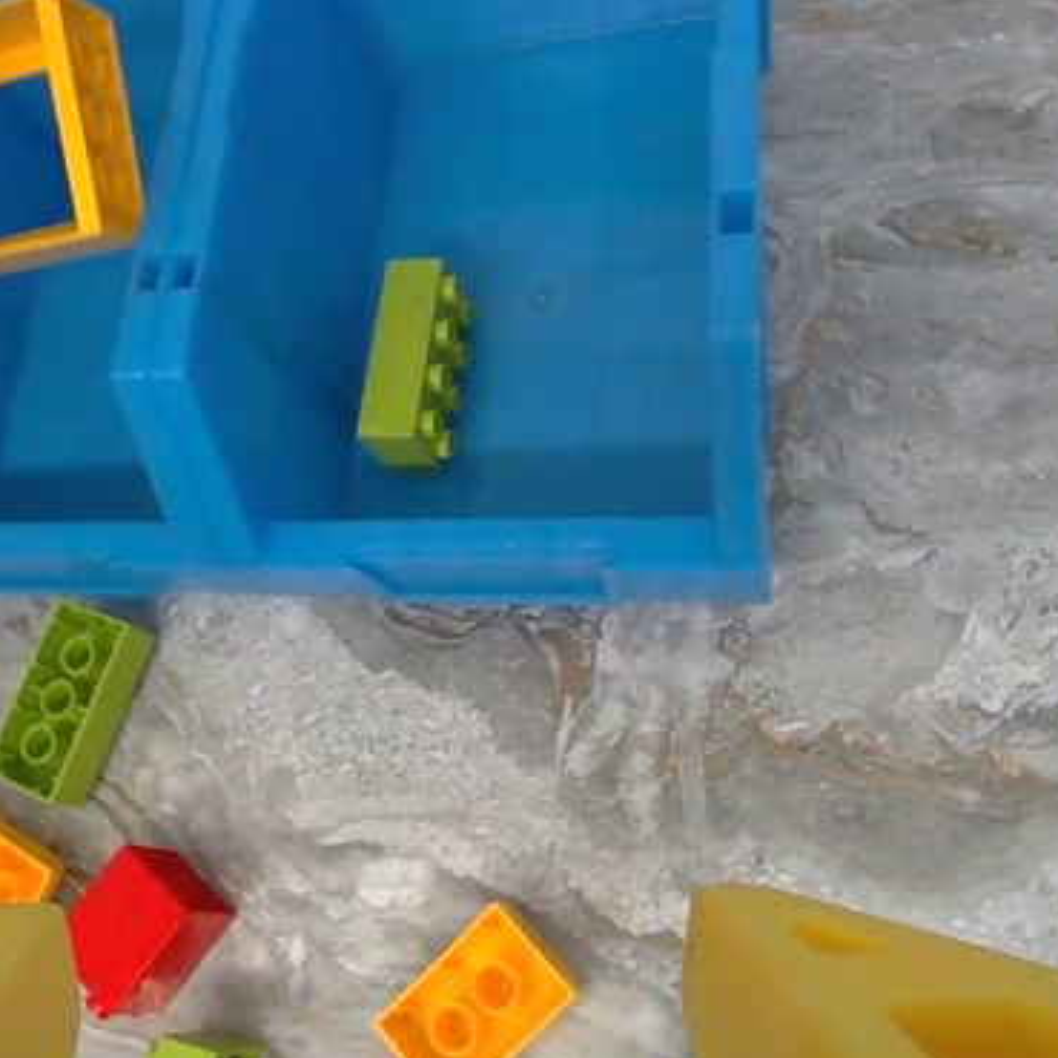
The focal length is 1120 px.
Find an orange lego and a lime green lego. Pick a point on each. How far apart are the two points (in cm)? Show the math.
Orange lego: pixel (497, 984), depth ≈ 30.0 cm
Lime green lego: pixel (422, 354), depth ≈ 35.5 cm
Gap in the image plane ≈ 17.9 cm
Depth gap = 35.5 - 30.0 = 5.5 cm
Total distance = √(gap in the image plane² + depth gap²) = √(17.9² + 5.5²) = 18.7 cm
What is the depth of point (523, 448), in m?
0.366
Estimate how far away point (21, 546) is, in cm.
36.0
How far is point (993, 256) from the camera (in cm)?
33.7
